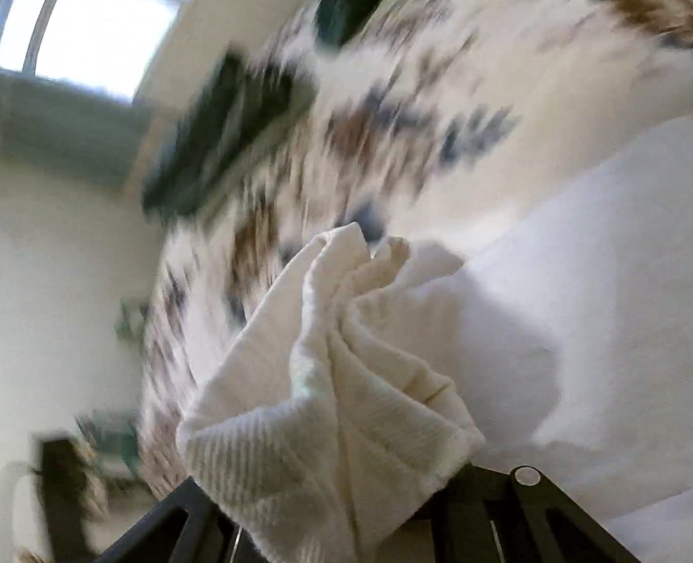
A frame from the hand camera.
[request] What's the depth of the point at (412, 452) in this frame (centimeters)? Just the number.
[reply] 6.3
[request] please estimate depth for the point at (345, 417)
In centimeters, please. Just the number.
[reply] 7.1
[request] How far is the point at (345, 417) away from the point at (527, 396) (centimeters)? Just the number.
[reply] 8.7
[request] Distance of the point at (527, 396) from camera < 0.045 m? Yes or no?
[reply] no
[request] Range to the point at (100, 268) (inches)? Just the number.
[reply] 67.9
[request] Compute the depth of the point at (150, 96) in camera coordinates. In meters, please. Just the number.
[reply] 1.459
